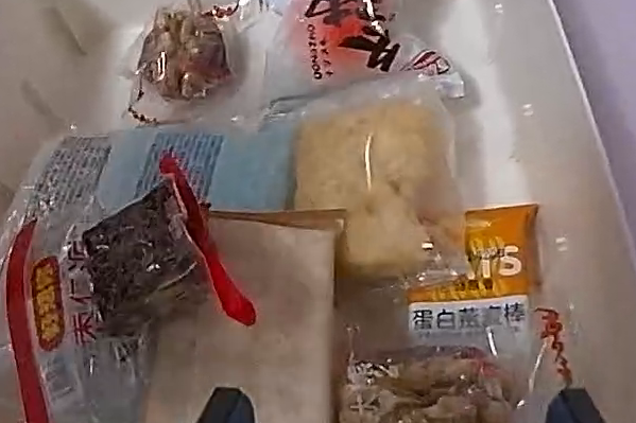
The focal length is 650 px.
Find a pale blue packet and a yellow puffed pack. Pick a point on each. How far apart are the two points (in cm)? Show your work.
Pale blue packet: at (143, 161), depth ≈ 24.0 cm
Yellow puffed pack: at (377, 170), depth ≈ 23.3 cm
Offset in the image plane ≈ 9.2 cm
Depth offset = 24.0 − 23.3 = 0.7 cm
Distance = √(offset in the image plane² + depth offset²) = √(9.2² + 0.7²) = 9.2 cm
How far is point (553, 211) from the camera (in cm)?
22.1
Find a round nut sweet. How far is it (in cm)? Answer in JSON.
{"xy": [184, 49], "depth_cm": 28.8}
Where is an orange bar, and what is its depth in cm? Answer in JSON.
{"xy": [471, 287], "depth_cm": 22.3}
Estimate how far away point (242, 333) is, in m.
0.19
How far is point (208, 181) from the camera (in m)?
0.23
